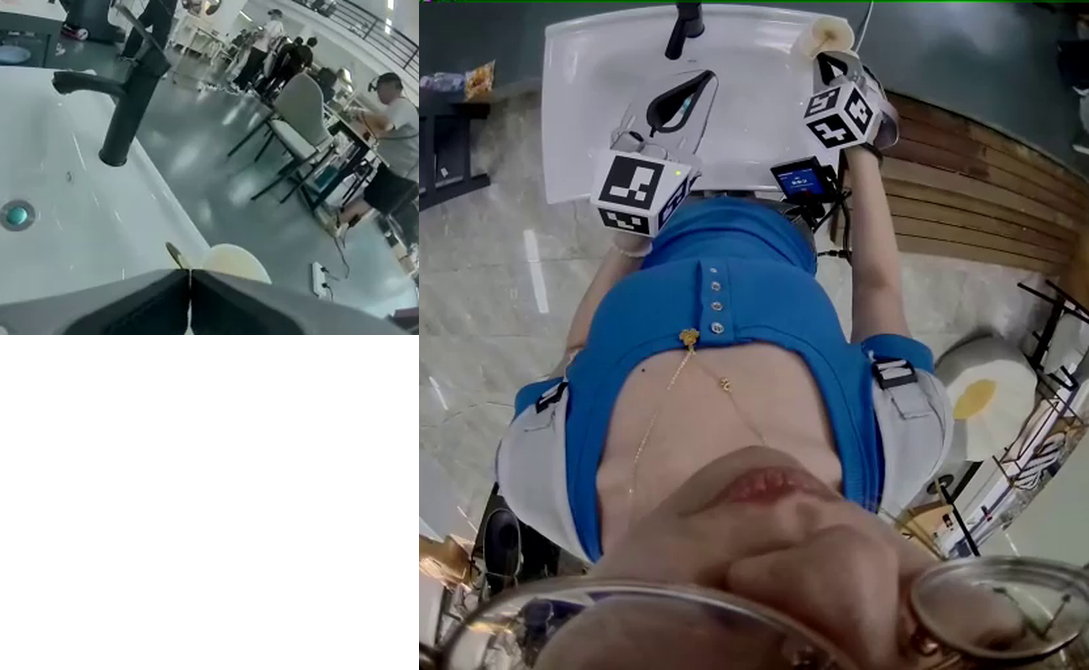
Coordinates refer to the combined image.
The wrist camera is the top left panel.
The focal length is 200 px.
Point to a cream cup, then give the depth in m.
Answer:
(231, 260), 0.179 m

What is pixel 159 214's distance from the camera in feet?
0.907

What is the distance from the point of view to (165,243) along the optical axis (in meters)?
0.251

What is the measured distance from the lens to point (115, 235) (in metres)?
0.233

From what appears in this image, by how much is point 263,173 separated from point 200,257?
1.612 meters

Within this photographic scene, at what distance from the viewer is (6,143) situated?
0.249 m

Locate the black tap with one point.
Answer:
[121,113]

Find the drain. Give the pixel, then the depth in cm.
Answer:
(15, 214), 23.5 cm

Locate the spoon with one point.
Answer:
(177,254)

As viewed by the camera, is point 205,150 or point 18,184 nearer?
point 18,184

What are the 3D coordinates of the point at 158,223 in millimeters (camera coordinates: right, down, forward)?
(-69, 78, 266)

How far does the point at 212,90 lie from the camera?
9.423 ft

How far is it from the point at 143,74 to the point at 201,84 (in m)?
2.822

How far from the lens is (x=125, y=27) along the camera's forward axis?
2104 millimetres

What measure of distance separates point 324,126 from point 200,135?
37.94 inches

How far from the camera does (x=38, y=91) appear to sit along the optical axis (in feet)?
1.033

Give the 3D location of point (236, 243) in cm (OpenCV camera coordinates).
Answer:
(14.7, 40.1, 104.2)

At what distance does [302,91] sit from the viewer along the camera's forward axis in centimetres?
105.7

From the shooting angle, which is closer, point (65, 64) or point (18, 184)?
point (18, 184)

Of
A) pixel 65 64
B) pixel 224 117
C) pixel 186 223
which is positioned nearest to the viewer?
pixel 186 223

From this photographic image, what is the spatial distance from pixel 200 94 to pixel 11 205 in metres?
2.409
